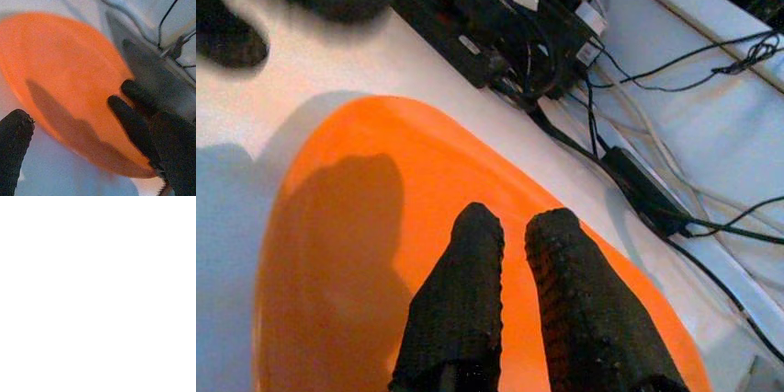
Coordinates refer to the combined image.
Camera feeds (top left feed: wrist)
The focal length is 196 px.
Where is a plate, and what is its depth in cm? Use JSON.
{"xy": [62, 74], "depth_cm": 21.7}
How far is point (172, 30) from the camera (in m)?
0.612
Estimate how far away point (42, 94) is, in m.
0.176
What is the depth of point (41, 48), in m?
0.213
